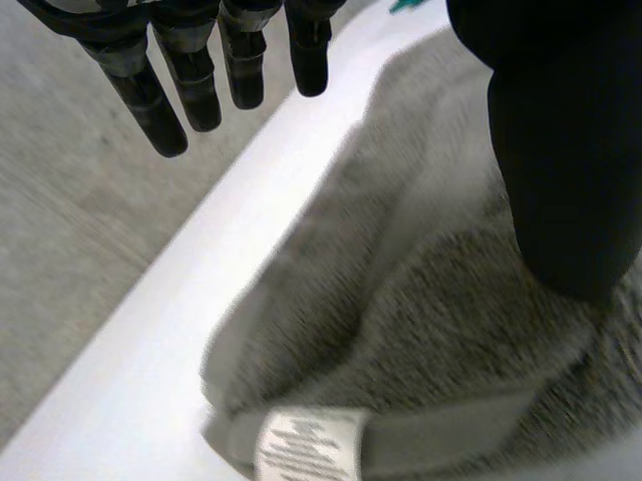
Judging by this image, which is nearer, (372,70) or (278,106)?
(372,70)

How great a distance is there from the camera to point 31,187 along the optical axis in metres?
0.470

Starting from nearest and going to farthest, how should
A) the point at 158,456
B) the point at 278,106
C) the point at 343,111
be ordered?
1. the point at 158,456
2. the point at 343,111
3. the point at 278,106

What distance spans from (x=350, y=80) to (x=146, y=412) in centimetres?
42.2

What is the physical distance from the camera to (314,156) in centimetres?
39.6

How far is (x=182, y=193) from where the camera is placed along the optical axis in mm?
586

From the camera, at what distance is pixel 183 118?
588 millimetres

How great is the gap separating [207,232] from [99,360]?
180mm

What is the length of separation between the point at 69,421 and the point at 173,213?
30.0 cm

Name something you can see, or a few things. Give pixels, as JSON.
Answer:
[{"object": "white label", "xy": [306, 445]}, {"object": "towel", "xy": [401, 332]}]

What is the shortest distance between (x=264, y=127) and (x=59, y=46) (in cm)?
29.2

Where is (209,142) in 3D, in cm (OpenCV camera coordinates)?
(-17.6, -15.8, 61.4)

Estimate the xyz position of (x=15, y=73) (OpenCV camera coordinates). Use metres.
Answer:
(-0.362, -0.201, 0.461)

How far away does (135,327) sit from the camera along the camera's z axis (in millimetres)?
414

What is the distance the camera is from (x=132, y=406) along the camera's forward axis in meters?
0.296

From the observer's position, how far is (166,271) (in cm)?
48.0

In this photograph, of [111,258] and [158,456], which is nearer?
[158,456]

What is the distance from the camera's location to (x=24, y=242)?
46.5 cm
